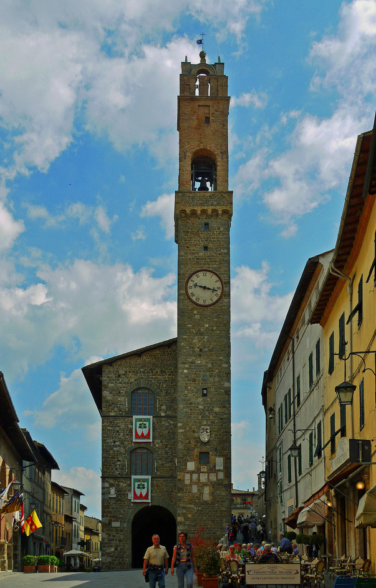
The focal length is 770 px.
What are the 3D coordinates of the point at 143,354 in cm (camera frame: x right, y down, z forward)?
(-230, 313, 4020)

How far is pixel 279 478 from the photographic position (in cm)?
3733

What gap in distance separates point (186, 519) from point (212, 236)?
1406 centimetres

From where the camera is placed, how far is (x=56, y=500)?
62.2 m

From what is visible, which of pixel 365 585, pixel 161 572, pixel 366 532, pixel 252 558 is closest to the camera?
pixel 365 585

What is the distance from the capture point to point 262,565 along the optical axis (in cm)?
1548

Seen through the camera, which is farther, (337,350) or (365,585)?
(337,350)

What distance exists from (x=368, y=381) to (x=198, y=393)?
22.3m

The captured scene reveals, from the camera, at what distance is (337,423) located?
20.1m

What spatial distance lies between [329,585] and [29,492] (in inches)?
1144

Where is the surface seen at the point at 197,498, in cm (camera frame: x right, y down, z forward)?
(44, 962, 3639)

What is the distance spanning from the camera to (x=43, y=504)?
52.6 meters

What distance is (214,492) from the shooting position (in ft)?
120

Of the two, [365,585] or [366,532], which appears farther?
[366,532]

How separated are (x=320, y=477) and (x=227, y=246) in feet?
59.8

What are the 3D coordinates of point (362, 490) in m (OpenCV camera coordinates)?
(3.80, 4.27, 16.82)

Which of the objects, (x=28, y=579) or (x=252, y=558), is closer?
(x=252, y=558)

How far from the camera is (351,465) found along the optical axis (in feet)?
52.7

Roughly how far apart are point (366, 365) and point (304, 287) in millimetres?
12541

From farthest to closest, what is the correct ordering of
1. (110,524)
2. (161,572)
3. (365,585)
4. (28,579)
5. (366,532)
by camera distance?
(110,524)
(28,579)
(366,532)
(161,572)
(365,585)

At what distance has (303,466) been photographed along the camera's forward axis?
91.9ft

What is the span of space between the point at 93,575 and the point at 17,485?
4269mm

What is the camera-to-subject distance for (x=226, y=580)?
17290 millimetres
